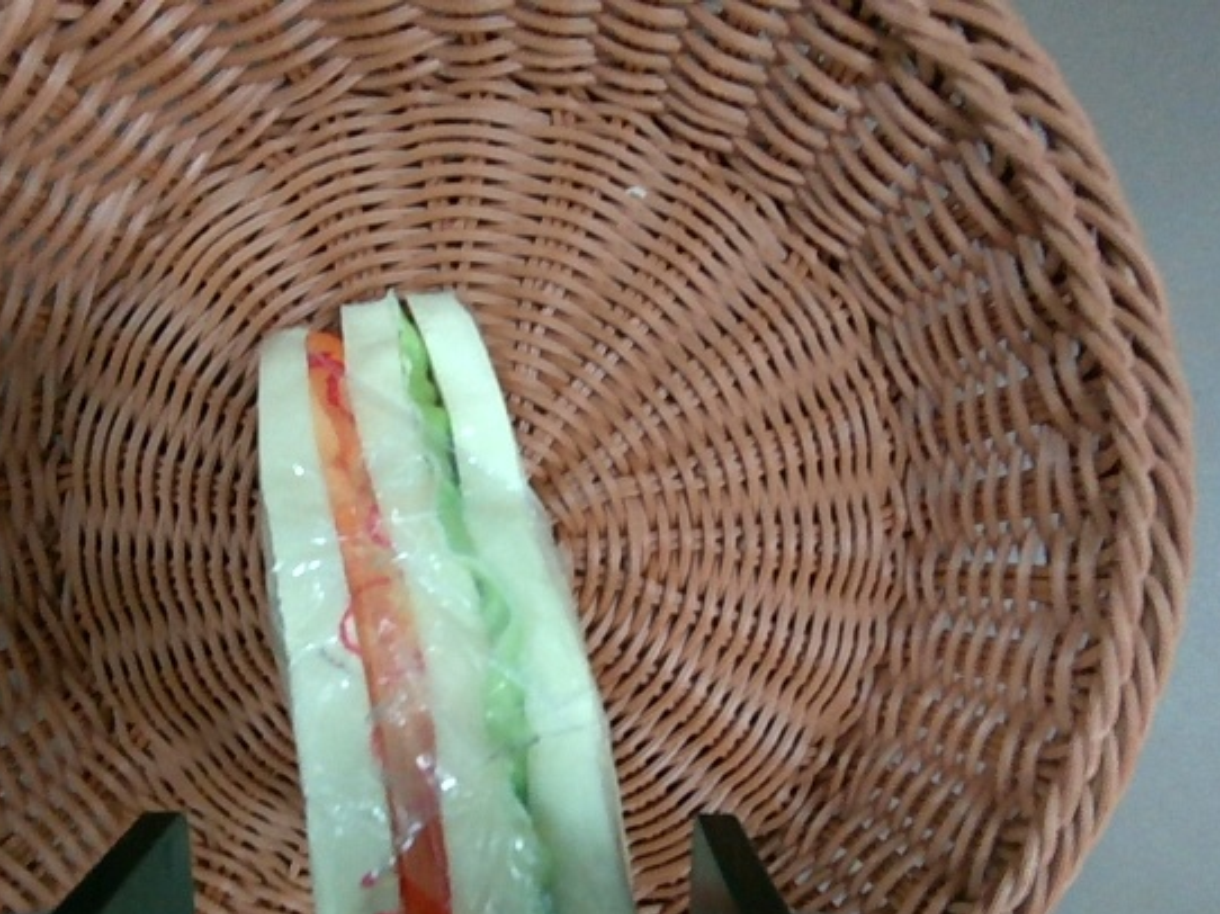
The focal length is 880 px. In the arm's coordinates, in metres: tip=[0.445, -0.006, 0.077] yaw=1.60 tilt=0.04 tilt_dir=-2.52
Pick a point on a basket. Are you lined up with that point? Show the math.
Basket: at (867, 451)
Where the gripper would land: (447, 831)
Error right in the image ~ 0.099 m
Error up in the image ~ 0.069 m
Image right, in the arm's axes = (cos(yaw), sin(yaw)) = (cos(1.60), sin(1.60)) = (-0.029, 1.000)
Image up, in the arm's axes = (-sin(yaw), cos(yaw)) = (-1.000, -0.029)
Move = error right * image right + error up * image up = 0.099 * (-0.029, 1.000) + 0.069 * (-1.000, -0.029) = (-0.072, 0.097) m
New position = tip + move = (0.445, -0.006) + (-0.072, 0.097) = (0.373, 0.091) m
Distance to move = sqrt((-0.072)**2 + 0.097**2) = 0.121 m
Lined up (within 0.02 m)? 0.121 >= 0.02, so no
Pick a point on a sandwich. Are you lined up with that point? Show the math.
Sandwich: at (440, 721)
Where the gripper would land: (447, 831)
Error right in the image ~ 0.002 m
Error up in the image ~ 0.029 m
Image right, in the arm's axes = (cos(yaw), sin(yaw)) = (cos(1.60), sin(1.60)) = (-0.029, 1.000)
Image up, in the arm's axes = (-sin(yaw), cos(yaw)) = (-1.000, -0.029)
Move = error right * image right + error up * image up = 0.002 * (-0.029, 1.000) + 0.029 * (-1.000, -0.029) = (-0.029, 0.001) m
New position = tip + move = (0.445, -0.006) + (-0.029, 0.001) = (0.416, -0.005) m
Distance to move = sqrt((-0.029)**2 + 0.001**2) = 0.029 m
Lined up (within 0.02 m)? 0.029 >= 0.02, so no
